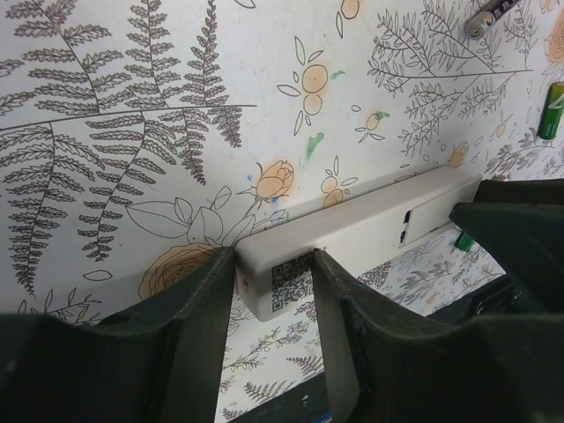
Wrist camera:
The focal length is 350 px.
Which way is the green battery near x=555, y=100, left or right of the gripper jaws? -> right
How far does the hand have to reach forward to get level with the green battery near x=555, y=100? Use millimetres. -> 144mm
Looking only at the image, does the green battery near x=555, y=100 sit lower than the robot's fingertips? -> no
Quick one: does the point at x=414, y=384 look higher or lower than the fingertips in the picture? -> lower
